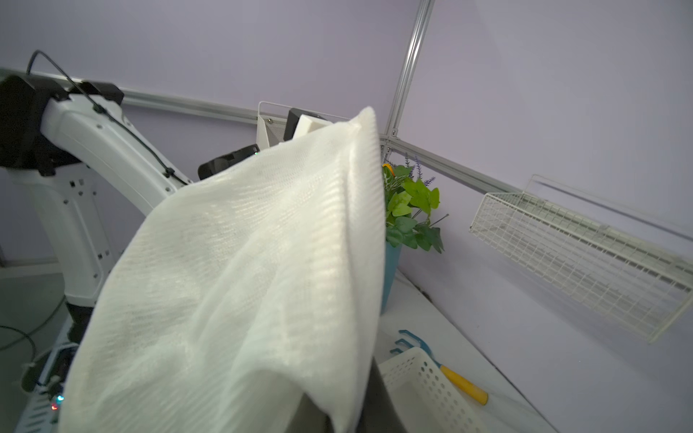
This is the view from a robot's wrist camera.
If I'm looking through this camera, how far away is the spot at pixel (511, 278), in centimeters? 57.3 cm
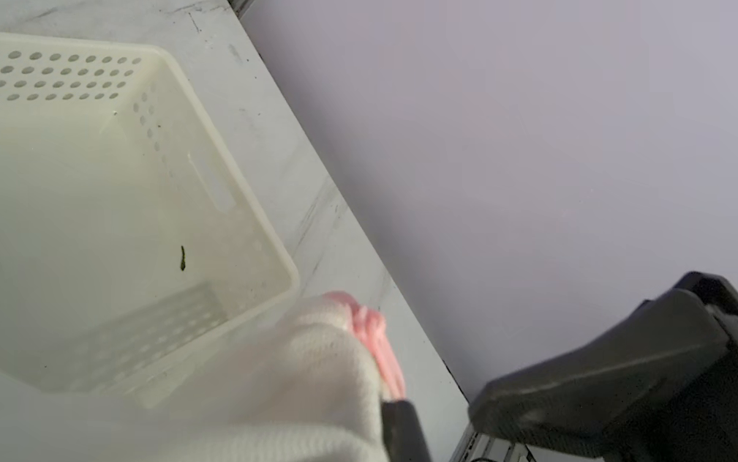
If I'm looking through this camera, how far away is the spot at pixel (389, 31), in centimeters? 69.7 cm
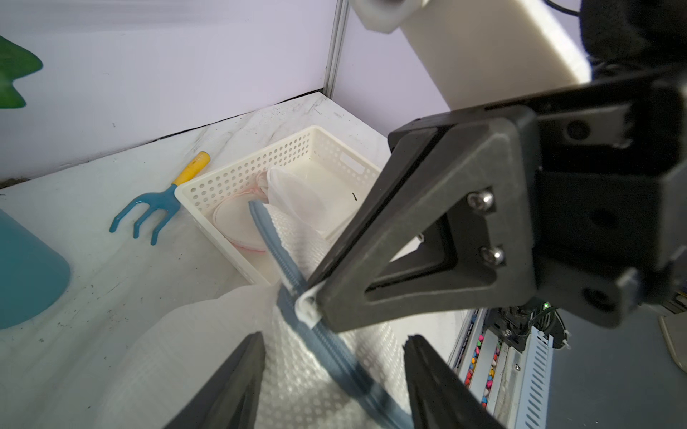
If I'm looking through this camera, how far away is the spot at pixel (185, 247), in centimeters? 40.5 cm
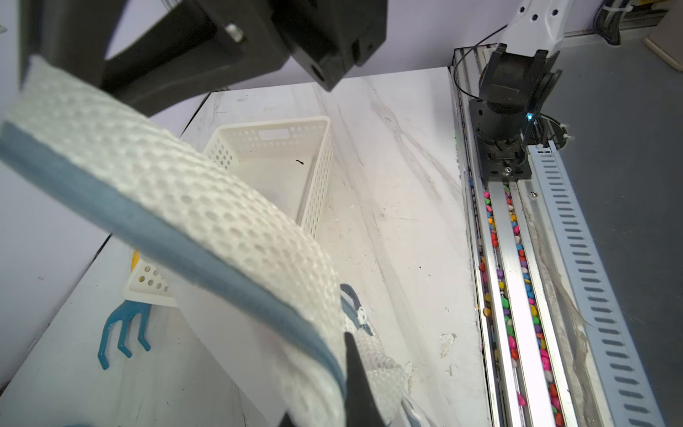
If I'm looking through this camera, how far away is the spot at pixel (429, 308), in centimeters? 32.4 cm
